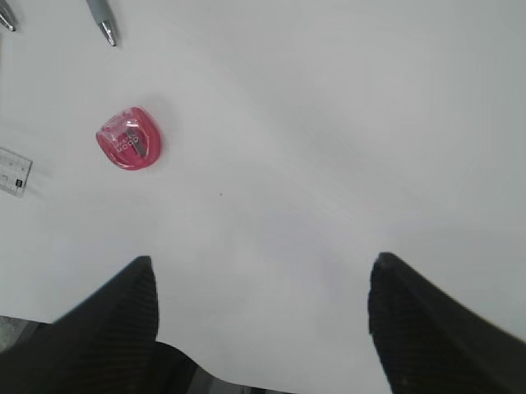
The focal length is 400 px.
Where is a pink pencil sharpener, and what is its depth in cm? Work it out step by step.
Pixel: (128, 139)
Opposite edges: (115, 116), (147, 165)
Apparent span = √((147 − 115)² + (165 − 116)²) = 59 px
True span ≈ 4.1 cm
Depth = focal length × true span ÷ apparent span = 400 × 4.1 ÷ 59 = 27.8 cm
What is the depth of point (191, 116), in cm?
29.1
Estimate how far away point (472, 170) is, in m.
0.283
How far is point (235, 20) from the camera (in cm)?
27.9
